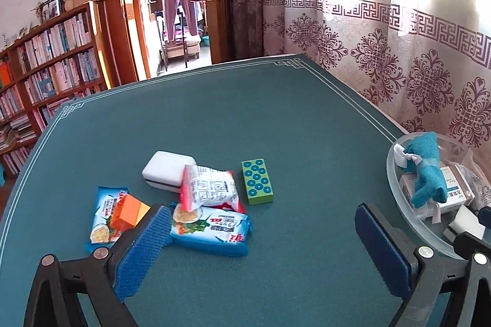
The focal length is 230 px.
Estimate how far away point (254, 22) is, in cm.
98.4
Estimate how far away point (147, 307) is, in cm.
14.7
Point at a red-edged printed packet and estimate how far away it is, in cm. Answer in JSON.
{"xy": [205, 186], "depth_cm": 22.9}
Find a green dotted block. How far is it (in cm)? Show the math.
Location: (255, 176)
Opposite edges: (245, 183), (268, 179)
Size in pixels = √((268 − 245)² + (183 − 179)²) = 23 px
True size ≈ 2.8 cm
Depth = focal length × true size / size in pixels = 230 × 2.8 / 23 = 28.0 cm
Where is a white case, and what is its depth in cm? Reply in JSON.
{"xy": [162, 173], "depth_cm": 25.3}
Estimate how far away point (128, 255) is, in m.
0.064
